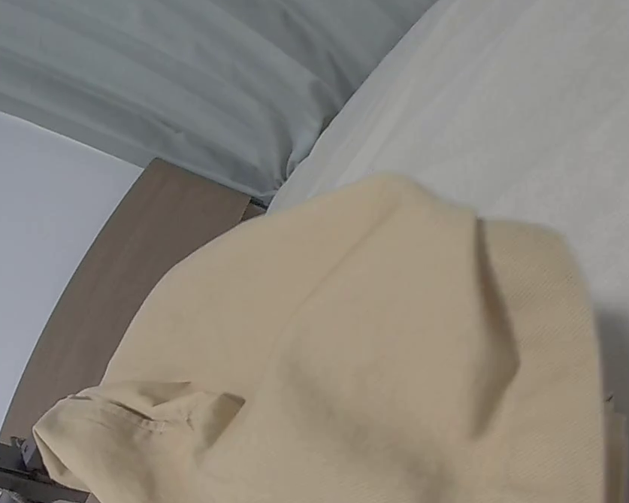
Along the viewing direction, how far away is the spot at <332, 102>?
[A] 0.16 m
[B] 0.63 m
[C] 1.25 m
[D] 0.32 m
C
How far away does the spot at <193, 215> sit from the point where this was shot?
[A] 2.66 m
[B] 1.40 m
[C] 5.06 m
B
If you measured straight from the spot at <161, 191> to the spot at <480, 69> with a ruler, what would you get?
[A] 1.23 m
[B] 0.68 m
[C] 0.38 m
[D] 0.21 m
A
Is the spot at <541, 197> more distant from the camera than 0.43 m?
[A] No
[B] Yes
A
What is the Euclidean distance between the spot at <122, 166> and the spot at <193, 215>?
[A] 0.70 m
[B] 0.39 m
B
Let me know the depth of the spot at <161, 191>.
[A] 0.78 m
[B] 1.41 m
B
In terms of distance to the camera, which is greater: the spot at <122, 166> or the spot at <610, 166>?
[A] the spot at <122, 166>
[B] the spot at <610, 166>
A
